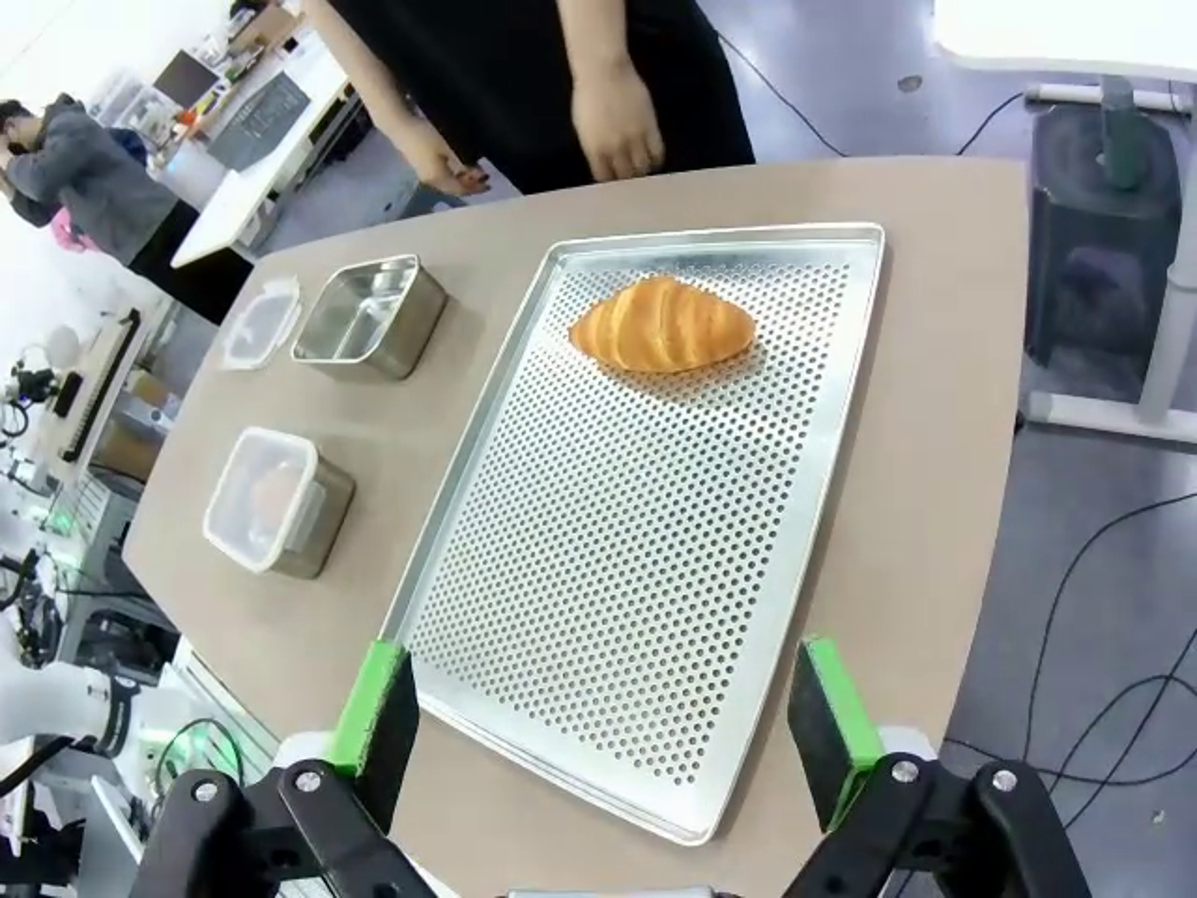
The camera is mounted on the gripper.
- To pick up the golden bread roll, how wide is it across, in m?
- ~0.069 m.
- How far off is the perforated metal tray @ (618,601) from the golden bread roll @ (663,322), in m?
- ~0.184 m.
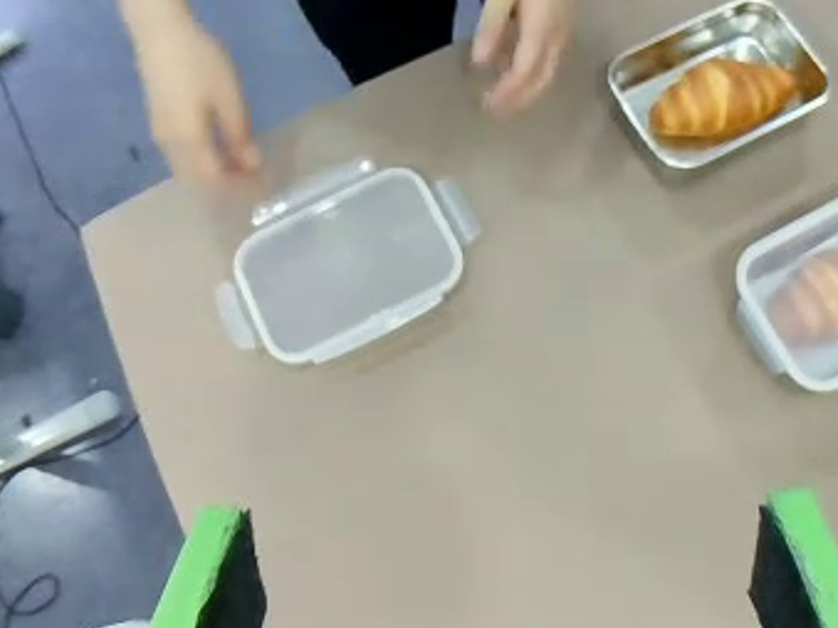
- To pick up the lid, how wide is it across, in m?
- ~0.216 m.
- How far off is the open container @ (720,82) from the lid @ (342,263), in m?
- ~0.368 m.
